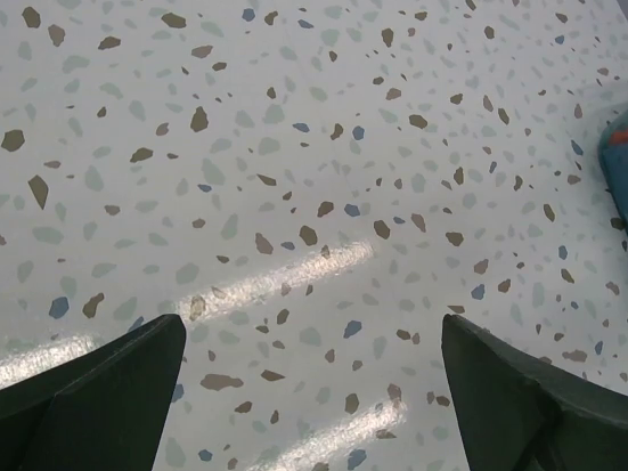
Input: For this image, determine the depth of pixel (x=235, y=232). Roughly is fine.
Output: approx. 15in
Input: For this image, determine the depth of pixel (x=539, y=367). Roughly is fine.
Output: approx. 4in
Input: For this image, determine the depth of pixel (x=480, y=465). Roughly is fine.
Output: approx. 4in
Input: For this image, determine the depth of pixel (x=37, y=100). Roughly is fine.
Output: approx. 14in
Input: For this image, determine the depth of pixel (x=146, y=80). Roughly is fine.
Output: approx. 15in
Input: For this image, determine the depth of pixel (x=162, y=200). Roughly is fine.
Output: approx. 14in
